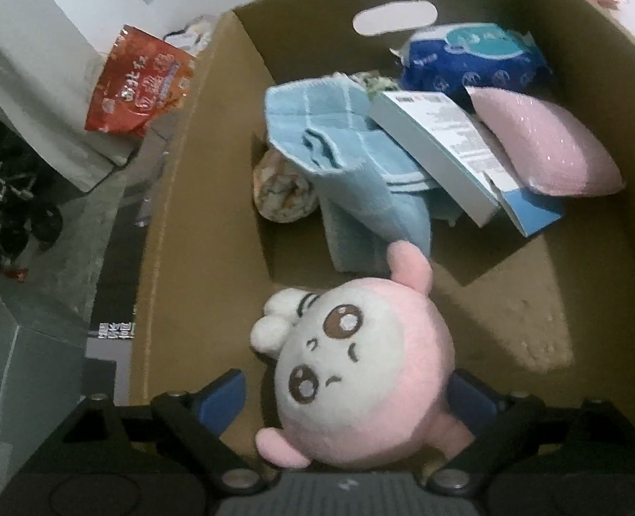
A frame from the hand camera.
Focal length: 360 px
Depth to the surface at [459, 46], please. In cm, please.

24 cm, roughly.

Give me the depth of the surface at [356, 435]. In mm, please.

Depth: 124 mm.

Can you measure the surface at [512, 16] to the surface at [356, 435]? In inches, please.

The distance is about 14 in.

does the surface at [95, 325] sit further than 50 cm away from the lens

no

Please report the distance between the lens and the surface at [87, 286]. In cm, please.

I'd say 102 cm.

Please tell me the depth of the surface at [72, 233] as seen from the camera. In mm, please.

1183 mm or so.

